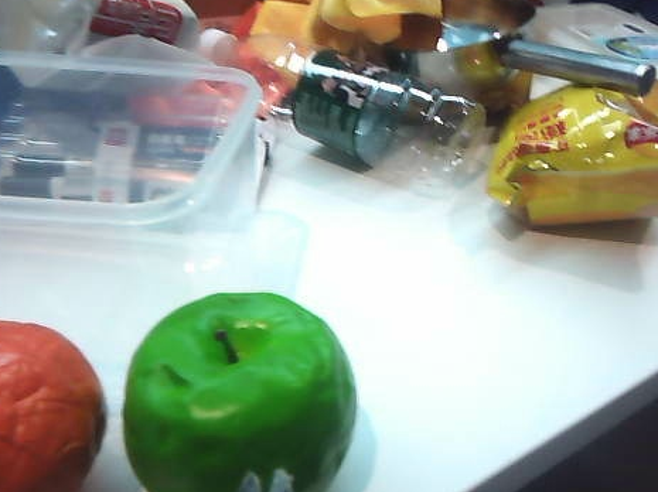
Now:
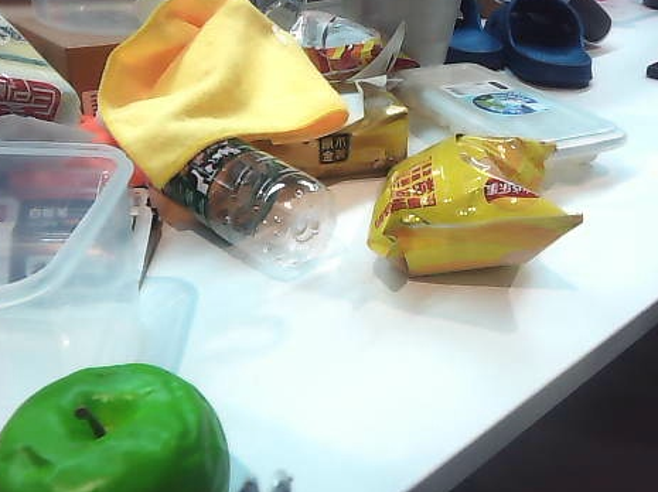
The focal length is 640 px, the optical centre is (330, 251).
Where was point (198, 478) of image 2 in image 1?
[331, 413]
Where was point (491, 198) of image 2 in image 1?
[633, 144]
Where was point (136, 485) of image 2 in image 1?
[273, 414]
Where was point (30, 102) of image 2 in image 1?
[153, 23]
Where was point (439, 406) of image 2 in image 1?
[565, 366]
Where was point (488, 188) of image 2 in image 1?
[629, 133]
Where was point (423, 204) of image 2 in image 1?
[553, 149]
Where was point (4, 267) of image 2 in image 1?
[124, 191]
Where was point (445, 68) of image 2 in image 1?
[573, 8]
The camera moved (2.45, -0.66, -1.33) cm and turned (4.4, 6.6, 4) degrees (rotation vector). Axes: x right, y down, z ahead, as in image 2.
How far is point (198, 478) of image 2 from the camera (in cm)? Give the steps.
Same point in image 1: (331, 413)
Lens distortion: small
Corrected for the turn = (331, 413) rotated by (-4.4, -6.6, -4) degrees = (270, 470)
Parallax in x = 270 - 198 = 72 px
Pixels from centre = 270 - 330 = -60 px
Depth = (focal length * move right - pixels from centre * move ahead) / parallax = (640 * 2.45 - (-60) * (-1.33)) / 72 = (1568 - 79.8) / 72 = 1488.2 / 72 = 20.7 cm
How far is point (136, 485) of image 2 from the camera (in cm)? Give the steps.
Same point in image 1: (273, 414)
Lens distortion: small
Corrected for the turn = (273, 414) rotated by (-4.4, -6.6, -4) degrees = (209, 477)
Parallax in x = 209 - 136 = 73 px
Pixels from centre = 209 - 330 = -121 px
Depth = (focal length * move right - pixels from centre * move ahead) / parallax = (640 * 2.45 - (-121) * (-1.33)) / 73 = (1568 - 160.93) / 73 = 1407.07 / 73 = 19.3 cm
